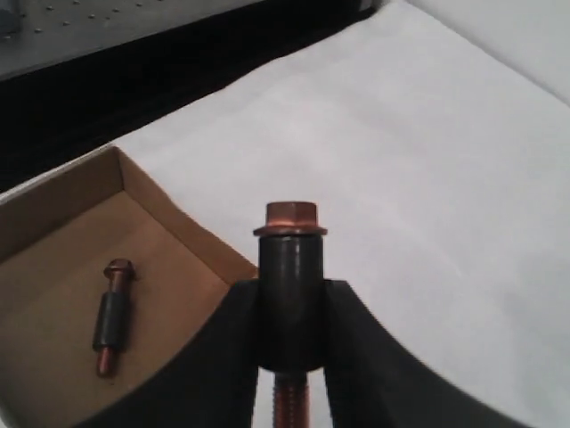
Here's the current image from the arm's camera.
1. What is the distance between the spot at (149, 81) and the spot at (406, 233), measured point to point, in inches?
approx 10.1 in
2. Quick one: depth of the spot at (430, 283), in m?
The depth is 0.353 m.
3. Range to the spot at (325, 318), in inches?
4.3 in or so.
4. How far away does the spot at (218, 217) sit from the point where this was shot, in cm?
That's 34.4 cm.
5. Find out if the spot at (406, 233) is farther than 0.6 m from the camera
No
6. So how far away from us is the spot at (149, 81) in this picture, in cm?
38.2 cm.
